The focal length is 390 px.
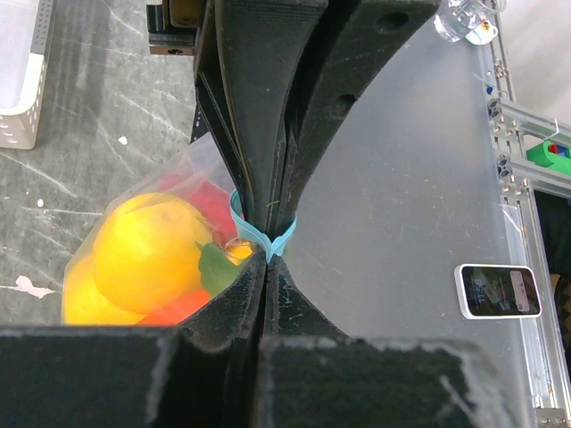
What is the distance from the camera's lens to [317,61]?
10.4 cm

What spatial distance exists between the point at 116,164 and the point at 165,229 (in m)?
0.221

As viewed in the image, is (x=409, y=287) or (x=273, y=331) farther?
(x=409, y=287)

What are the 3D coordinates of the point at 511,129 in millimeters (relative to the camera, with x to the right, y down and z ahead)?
(410, -153, 693)

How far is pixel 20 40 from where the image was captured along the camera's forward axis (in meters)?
0.416

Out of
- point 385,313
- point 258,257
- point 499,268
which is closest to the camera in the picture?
point 258,257

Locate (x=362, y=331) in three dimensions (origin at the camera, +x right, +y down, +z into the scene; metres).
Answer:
(0.093, 0.141, 0.462)

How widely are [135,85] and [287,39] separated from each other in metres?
0.418

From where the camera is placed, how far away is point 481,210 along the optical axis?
1.995 feet

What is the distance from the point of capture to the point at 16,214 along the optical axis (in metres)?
0.366

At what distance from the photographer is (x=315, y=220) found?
485 mm

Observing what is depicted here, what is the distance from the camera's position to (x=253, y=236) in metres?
0.151

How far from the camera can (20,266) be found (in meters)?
0.355

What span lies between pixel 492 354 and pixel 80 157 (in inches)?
22.69

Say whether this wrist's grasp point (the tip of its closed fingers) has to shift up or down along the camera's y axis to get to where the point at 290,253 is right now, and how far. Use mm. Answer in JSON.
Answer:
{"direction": "down", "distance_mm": 29}

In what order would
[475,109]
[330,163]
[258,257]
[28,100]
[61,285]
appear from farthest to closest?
[475,109] → [330,163] → [61,285] → [28,100] → [258,257]

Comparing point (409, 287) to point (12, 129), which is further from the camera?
point (409, 287)

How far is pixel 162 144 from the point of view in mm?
445

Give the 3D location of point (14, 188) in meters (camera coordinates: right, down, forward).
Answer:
(-0.265, -0.025, 0.373)

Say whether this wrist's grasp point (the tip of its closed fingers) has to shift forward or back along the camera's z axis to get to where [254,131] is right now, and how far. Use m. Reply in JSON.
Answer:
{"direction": "back", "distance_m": 0.030}

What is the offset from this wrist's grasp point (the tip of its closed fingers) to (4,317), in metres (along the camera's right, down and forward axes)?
(-0.244, 0.074, 0.188)

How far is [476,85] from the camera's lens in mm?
711

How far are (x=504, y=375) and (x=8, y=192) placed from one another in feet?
2.097

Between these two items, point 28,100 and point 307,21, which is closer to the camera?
point 307,21

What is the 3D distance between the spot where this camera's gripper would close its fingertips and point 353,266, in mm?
352

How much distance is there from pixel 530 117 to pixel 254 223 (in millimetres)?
741
